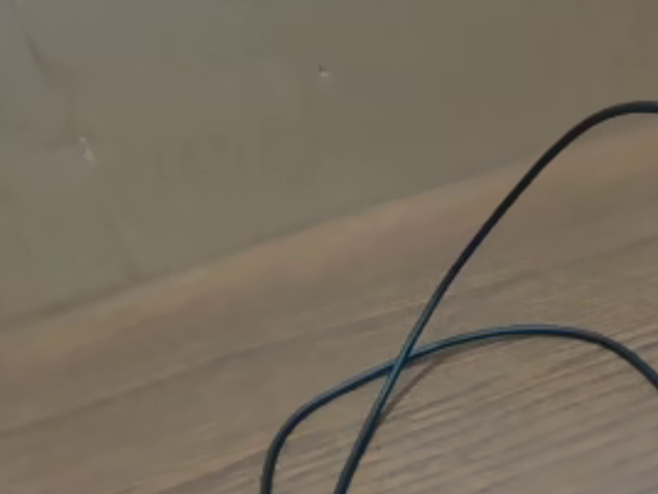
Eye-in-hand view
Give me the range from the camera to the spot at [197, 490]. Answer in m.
Around 0.411 m.
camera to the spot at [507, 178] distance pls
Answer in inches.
The camera is 24.2 in from the spot at [507, 178].
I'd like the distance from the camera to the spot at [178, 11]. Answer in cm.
The spot at [178, 11] sits about 58.4 cm away.
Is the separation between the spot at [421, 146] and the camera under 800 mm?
yes
